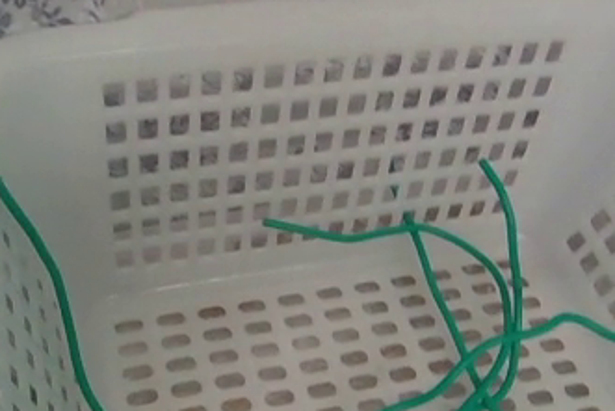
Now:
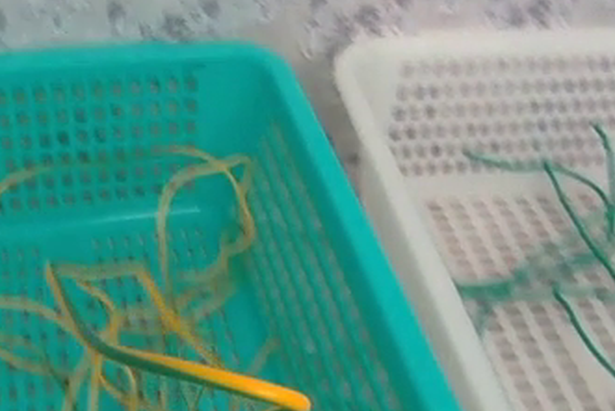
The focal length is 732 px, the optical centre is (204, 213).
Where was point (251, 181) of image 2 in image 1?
out of view
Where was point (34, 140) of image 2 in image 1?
out of view
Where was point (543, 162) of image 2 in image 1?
[405, 219]
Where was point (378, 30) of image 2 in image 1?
[52, 11]
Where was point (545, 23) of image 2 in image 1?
out of view
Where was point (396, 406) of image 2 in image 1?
out of view
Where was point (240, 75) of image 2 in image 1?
out of view
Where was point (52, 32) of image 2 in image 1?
out of view
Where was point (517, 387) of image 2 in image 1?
out of view
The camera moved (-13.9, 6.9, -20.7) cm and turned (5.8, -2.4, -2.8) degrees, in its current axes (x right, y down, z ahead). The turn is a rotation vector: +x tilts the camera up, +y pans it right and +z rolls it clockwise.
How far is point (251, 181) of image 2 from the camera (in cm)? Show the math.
Match in image 1: out of view, so can't triangulate
Depth by eye ≈ 42.0 cm
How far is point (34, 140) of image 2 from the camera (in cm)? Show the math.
Match in image 1: out of view, so can't triangulate
Depth by eye ≈ 41.3 cm
